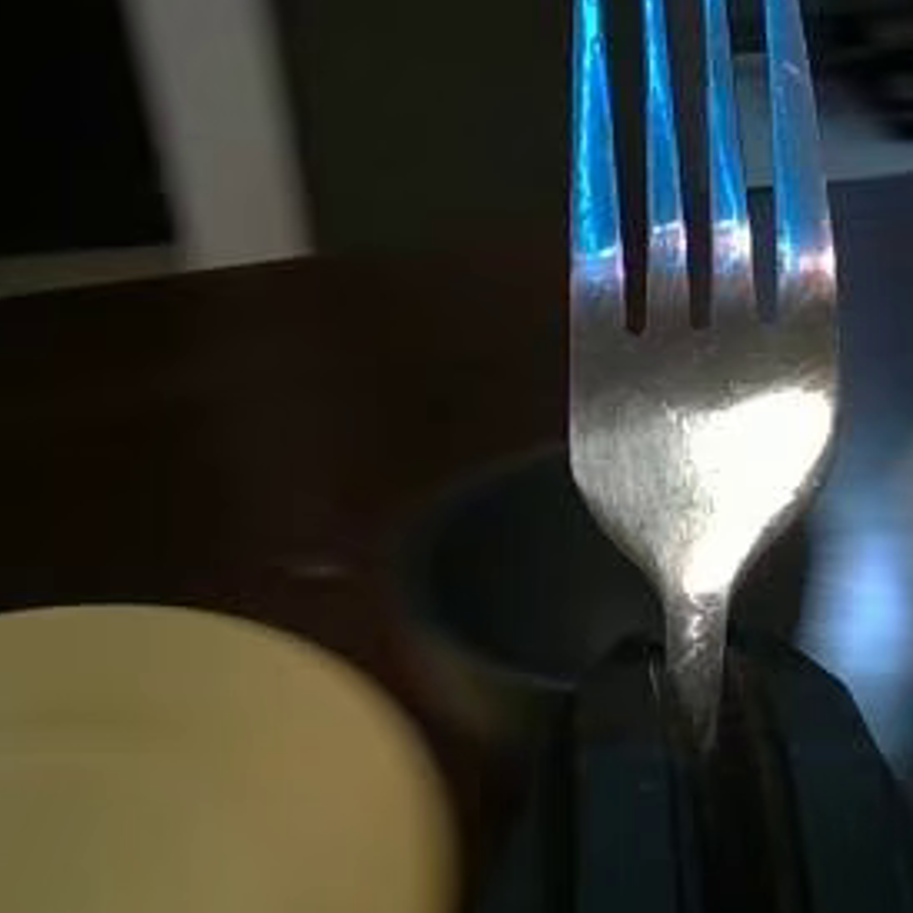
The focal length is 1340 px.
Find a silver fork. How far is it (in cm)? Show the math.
Pixel: (701, 428)
Edges: (571, 316), (834, 316)
Size in the image = 834 - 571 = 263 px
Physical size ≈ 2.4 cm
Distance = focal length * physical size / size in the image = 1340 * 2.4 / 263 = 12.2 cm
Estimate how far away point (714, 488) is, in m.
0.11
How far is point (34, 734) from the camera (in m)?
0.32
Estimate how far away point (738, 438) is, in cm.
11.5
